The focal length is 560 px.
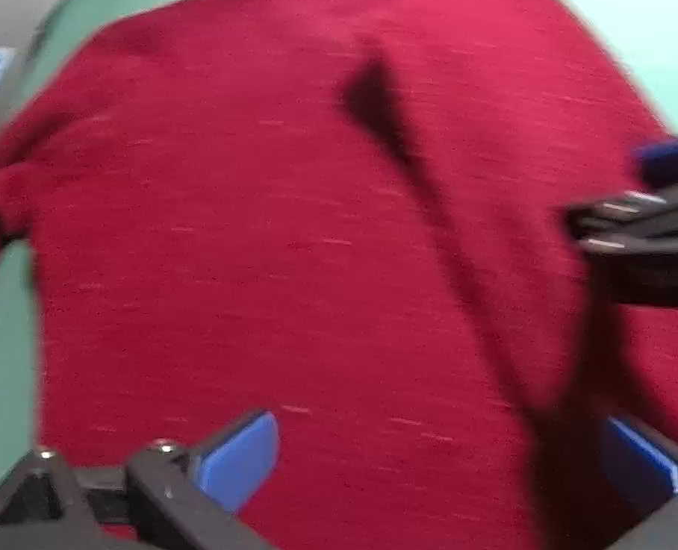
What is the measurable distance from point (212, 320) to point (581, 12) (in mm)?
300

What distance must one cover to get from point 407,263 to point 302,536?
11.7 centimetres

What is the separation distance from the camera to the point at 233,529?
7.6cm

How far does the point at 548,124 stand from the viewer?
0.780 feet

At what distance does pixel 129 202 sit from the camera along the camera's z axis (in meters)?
0.29

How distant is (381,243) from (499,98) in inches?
3.63

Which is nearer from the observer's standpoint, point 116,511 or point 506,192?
point 116,511

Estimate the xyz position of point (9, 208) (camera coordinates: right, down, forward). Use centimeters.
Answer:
(-20.5, -4.0, 29.7)

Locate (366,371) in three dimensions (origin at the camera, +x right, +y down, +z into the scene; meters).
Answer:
(0.010, 0.036, 0.209)

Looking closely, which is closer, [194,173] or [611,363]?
[611,363]

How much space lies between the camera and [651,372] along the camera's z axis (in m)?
0.17

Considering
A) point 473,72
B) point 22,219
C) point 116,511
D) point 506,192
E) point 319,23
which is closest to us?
point 116,511

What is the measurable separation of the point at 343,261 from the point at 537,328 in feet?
0.28

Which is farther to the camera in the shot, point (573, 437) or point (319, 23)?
point (319, 23)

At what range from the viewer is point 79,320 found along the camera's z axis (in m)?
0.26

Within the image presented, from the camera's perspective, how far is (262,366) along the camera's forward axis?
0.22m

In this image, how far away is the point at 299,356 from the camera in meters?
0.22

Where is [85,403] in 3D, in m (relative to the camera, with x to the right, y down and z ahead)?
(-0.118, 0.056, 0.231)

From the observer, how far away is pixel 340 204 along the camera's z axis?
0.26m

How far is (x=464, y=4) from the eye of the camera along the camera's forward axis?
294 millimetres

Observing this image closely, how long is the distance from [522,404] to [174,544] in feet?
0.47

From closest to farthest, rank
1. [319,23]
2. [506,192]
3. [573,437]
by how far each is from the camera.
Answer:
[573,437] < [506,192] < [319,23]

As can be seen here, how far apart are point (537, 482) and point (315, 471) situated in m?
0.08
